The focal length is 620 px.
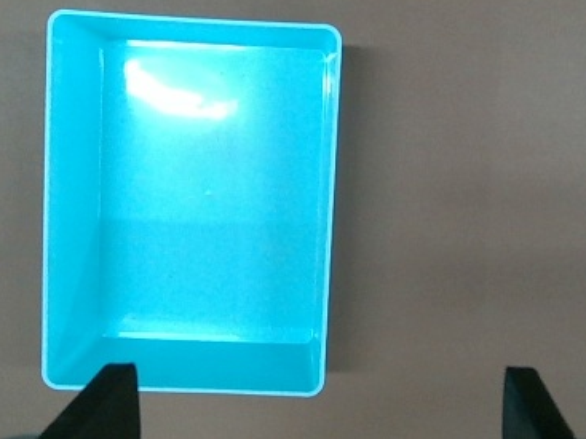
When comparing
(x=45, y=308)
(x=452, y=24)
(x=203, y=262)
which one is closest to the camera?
(x=45, y=308)

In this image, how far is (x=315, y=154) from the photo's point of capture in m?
0.621

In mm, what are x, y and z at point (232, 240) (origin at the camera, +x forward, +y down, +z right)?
(638, 20, -59)

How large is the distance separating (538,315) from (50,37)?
53.5cm

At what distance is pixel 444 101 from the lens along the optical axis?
0.608m

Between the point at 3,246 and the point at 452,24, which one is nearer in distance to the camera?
the point at 452,24

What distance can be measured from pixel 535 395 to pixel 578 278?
556 mm

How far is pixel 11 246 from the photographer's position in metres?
0.649

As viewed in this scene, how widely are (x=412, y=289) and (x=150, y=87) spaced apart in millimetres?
333

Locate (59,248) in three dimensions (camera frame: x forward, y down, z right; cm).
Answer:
(56.8, 2.4, -20.2)

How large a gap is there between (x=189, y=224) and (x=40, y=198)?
148mm

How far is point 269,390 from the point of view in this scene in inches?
22.04

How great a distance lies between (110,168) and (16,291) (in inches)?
6.15

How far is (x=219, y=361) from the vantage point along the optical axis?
2.011 ft

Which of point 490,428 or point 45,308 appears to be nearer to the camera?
point 45,308

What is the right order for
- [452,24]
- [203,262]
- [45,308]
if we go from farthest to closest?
[203,262]
[452,24]
[45,308]

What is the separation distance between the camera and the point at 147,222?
25.16 inches

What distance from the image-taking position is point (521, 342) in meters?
0.643

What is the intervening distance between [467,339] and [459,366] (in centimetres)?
3.0

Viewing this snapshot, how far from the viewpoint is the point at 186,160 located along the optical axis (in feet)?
2.059

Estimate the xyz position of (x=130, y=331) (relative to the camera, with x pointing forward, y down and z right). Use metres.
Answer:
(0.657, 0.112, -0.162)

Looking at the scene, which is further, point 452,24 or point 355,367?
point 355,367

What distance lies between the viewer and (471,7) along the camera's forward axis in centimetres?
59.2
